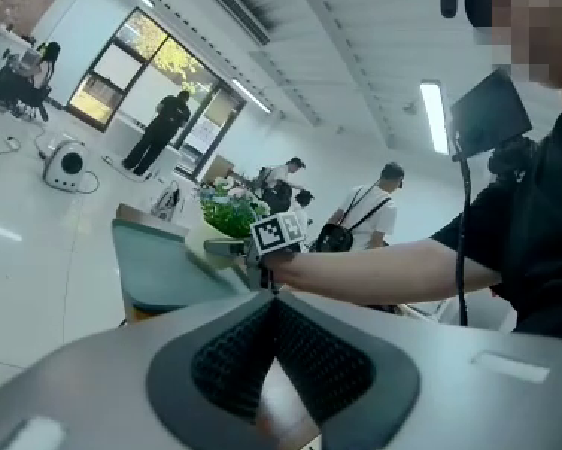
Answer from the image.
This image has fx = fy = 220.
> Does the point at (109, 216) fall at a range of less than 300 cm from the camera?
yes
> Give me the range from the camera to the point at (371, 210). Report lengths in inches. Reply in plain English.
Along the camera's viewing axis, the point at (371, 210) is 66.0 in out.
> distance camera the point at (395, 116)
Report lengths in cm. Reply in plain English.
From the lens, the point at (395, 116) is about 298.7 cm away.
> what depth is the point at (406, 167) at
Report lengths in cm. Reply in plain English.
Along the camera's viewing axis, the point at (406, 167) is 339.7 cm out.
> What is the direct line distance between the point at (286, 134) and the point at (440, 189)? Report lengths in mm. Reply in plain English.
Measured in 3D, the distance from the point at (286, 134) to the point at (440, 189) is 3526 mm.
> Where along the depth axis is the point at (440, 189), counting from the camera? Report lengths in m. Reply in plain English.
The point at (440, 189) has a depth from the camera of 3.025 m.
